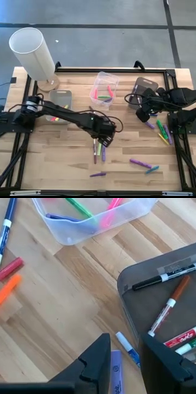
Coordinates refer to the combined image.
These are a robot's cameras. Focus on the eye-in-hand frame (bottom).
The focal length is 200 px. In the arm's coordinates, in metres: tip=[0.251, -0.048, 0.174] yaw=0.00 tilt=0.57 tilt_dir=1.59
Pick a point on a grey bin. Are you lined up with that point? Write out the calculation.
Grey bin: at (195, 301)
Going straight down, the gripper lands at: (115, 345)
Error right in the image ≈ 0.125 m
Error up in the image ≈ 0.068 m
Image right, in the arm's axes = (cos(yaw), sin(yaw)) = (cos(0.00), sin(0.00)) = (1.000, 0.000)
Image up, in the arm's axes = (-sin(yaw), cos(yaw)) = (0.000, 1.000)
Move = error right × image right + error up × image up = 0.125 × (1.000, 0.000) + 0.068 × (0.000, 1.000) = (0.125, 0.068) m
Target = tip + move = (0.251, -0.048) + (0.125, 0.068) = (0.376, 0.020) m
Length of the move = √(0.125² + 0.068²) = 0.142 m
Lined up (within 0.02 m)? 0.142 ≥ 0.02, so no
